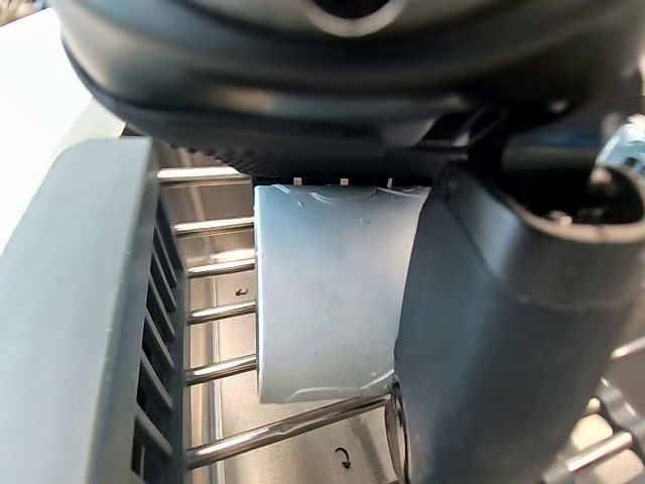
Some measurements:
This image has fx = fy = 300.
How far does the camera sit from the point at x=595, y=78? 0.042 m
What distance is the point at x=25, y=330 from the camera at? 0.066 m
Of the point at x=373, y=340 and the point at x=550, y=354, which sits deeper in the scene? the point at x=373, y=340
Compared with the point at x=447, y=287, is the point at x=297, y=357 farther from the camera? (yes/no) yes
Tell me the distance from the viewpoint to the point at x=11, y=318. 0.067 m
